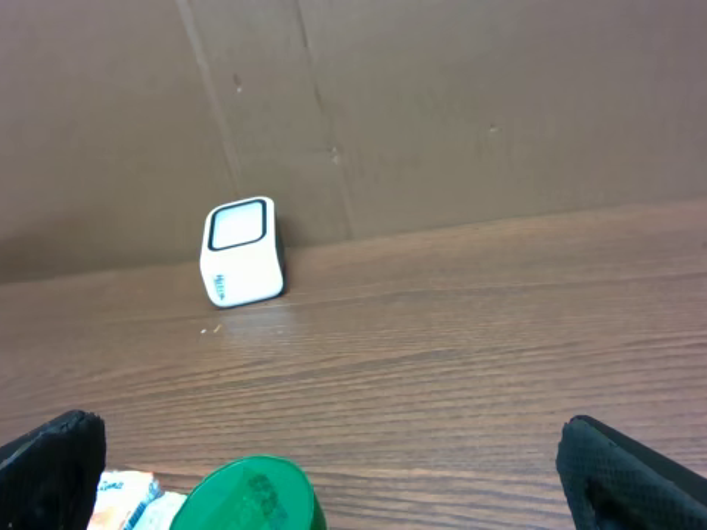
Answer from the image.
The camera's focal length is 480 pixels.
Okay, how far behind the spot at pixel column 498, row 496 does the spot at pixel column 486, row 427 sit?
The gap is 45 mm.
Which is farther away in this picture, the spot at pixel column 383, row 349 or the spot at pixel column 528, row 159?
Farther: the spot at pixel column 528, row 159
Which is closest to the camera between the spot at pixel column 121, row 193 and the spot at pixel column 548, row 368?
The spot at pixel column 548, row 368, it seems.
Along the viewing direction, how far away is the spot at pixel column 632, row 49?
It's roughly 486 mm from the lens.
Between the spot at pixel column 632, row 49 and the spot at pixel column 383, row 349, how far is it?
It's about 391 mm.
